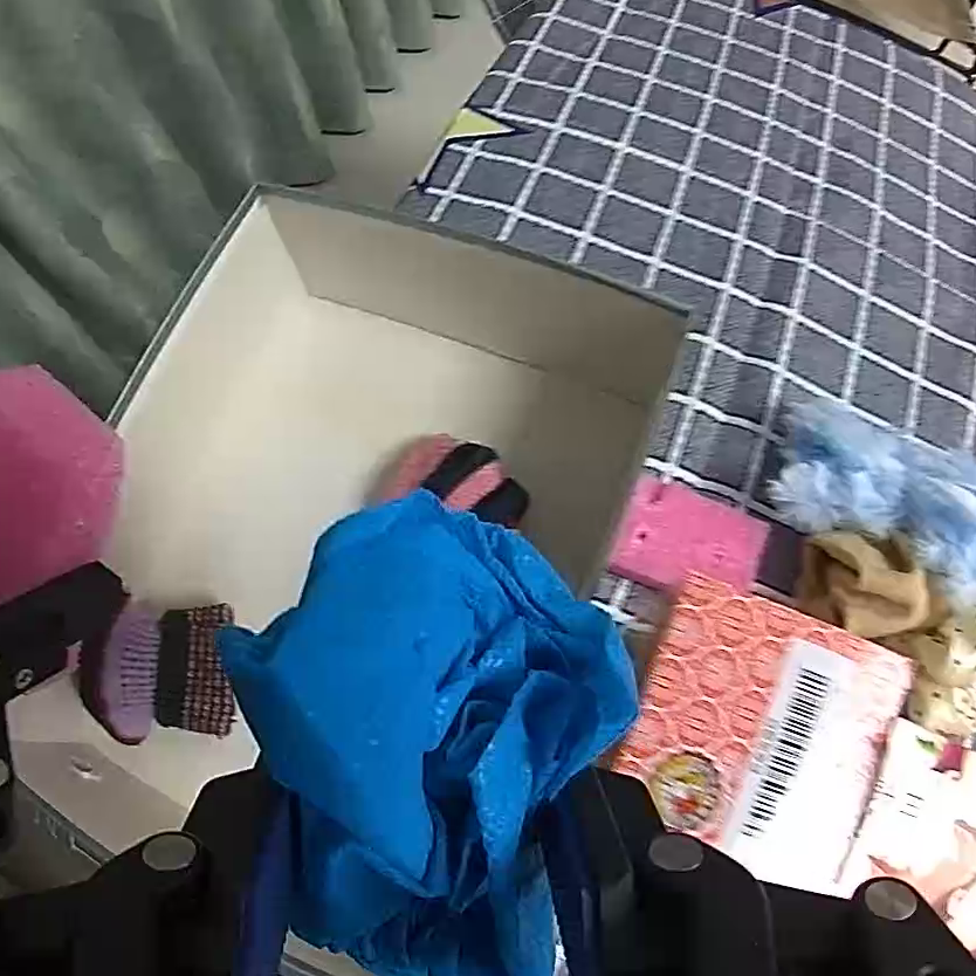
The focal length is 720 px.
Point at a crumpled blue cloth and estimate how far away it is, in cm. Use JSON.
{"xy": [445, 712], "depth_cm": 9.2}
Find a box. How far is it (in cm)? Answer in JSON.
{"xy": [279, 385], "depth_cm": 37.6}
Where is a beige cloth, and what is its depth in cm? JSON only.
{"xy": [877, 579], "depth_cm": 26.3}
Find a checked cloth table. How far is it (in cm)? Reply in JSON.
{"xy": [832, 152], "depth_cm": 37.9}
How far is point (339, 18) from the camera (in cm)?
89.0
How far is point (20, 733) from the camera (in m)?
0.280
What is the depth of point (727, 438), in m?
0.343
